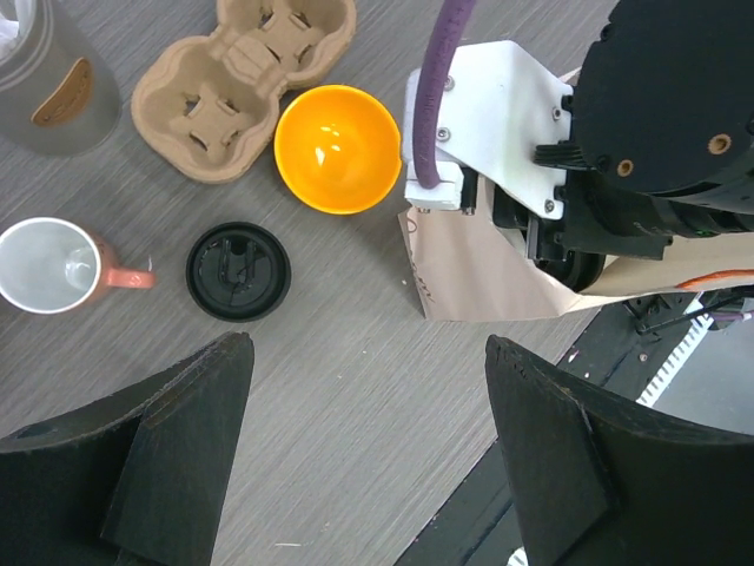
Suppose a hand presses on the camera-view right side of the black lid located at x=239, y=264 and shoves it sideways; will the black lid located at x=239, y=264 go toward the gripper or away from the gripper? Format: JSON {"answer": "away from the gripper"}
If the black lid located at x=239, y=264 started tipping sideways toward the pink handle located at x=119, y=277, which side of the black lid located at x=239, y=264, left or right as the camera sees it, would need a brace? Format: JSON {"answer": "left"}
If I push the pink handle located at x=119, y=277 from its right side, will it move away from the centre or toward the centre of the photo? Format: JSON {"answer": "away from the centre"}
